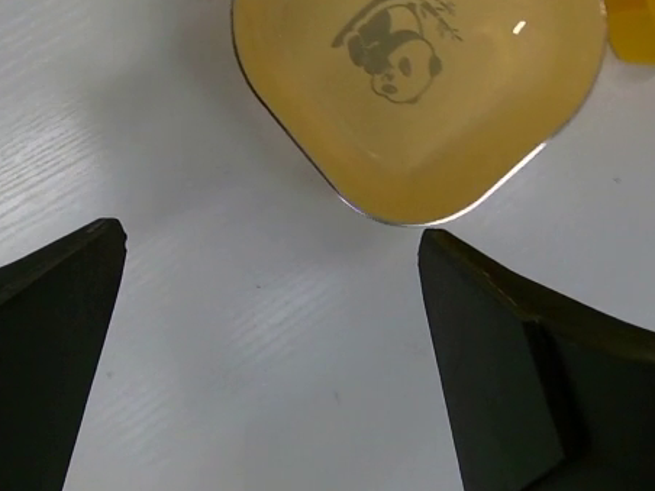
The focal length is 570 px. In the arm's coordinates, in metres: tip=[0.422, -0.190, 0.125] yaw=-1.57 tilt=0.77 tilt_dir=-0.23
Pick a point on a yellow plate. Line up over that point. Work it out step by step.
Yellow plate: pixel (415, 22)
Spot straight below the gripper: (226, 176)
Offset right in the picture ≈ 0.085 m
Offset up in the picture ≈ 0.070 m
Picture right, in the arm's axes = (cos(yaw), sin(yaw)) = (cos(-1.57), sin(-1.57)) = (0.001, -1.000)
Picture up, in the arm's axes = (-sin(yaw), cos(yaw)) = (1.000, 0.001)
Move = offset right * picture right + offset up * picture up = 0.085 * (0.001, -1.000) + 0.070 * (1.000, 0.001) = (0.070, -0.085) m
Target = tip + move = (0.422, -0.190) + (0.070, -0.085) = (0.492, -0.275) m
Distance to move = sqrt(0.070^2 + (-0.085)^2) = 0.110 m
Lined up to begin with (within 0.02 m)? 0.110 >= 0.02, so no
